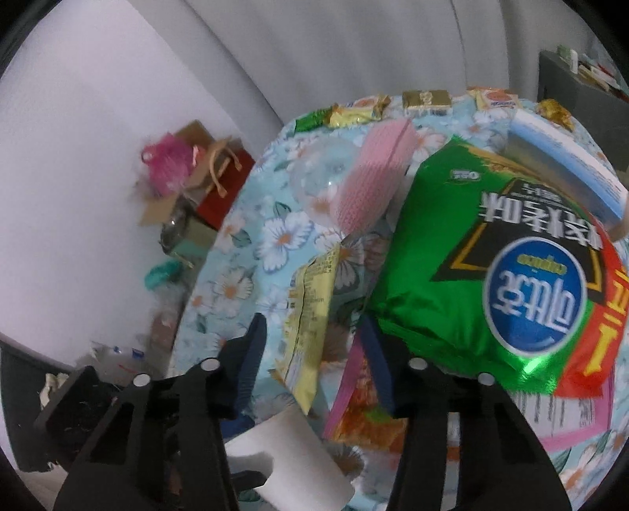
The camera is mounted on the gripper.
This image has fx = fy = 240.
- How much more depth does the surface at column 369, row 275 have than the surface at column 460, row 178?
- 0.075 m
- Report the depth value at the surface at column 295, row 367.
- 0.142 m
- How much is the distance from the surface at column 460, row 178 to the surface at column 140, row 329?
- 1.547 m
